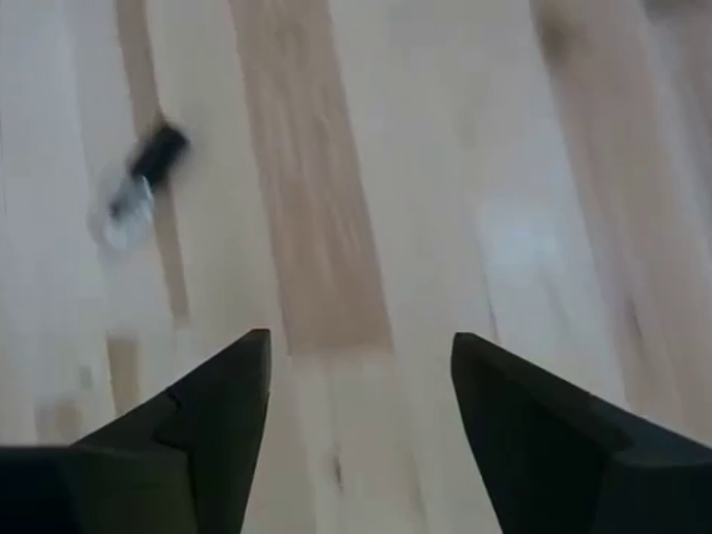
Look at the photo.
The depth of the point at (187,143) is two hundred twenty-six millimetres.
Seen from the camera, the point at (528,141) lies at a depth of two hundred fifteen millimetres.
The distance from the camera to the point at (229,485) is seventy-five millimetres.
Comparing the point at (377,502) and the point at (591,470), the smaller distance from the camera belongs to the point at (591,470).
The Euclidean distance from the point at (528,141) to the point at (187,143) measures one hundred fifty-six millimetres.
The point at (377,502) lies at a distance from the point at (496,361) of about one hundred forty-four millimetres.
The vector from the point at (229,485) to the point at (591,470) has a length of fifty-two millimetres.
